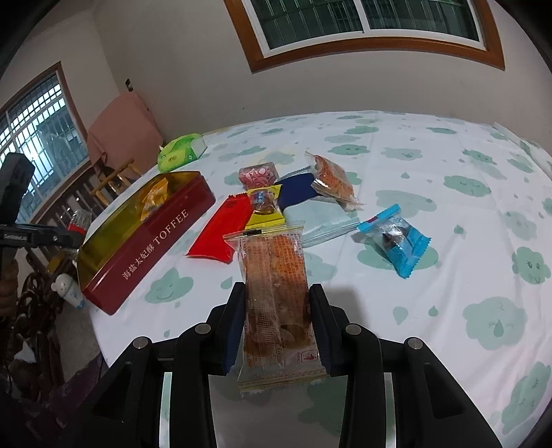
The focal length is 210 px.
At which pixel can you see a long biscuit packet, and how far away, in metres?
(276, 293), 0.115 metres

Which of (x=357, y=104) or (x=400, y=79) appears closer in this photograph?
(x=400, y=79)

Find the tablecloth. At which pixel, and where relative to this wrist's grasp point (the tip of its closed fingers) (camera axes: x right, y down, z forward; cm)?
(449, 310), offset (12.0, 1.9, -2.4)

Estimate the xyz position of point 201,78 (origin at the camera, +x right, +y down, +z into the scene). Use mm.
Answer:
(-620, -1259, 1313)

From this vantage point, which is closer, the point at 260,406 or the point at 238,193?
the point at 260,406

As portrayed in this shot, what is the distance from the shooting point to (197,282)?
198mm

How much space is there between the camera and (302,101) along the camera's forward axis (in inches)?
44.76

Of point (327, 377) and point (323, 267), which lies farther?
point (323, 267)

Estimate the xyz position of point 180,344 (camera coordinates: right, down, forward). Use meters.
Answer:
(-0.035, 0.041, 0.065)

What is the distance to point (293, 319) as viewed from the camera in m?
0.111

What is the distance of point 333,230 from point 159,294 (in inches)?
7.52

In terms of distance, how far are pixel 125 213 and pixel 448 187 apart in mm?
519

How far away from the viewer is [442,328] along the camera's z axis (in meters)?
0.099

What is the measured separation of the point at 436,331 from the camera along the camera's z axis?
100mm

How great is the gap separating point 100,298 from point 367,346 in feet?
0.891

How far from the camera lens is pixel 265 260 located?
0.407 ft

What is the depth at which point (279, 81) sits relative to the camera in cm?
109.9

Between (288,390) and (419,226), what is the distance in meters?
0.174

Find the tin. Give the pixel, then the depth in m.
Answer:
[152,241], 0.234 m

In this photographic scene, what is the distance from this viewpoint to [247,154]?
0.423m
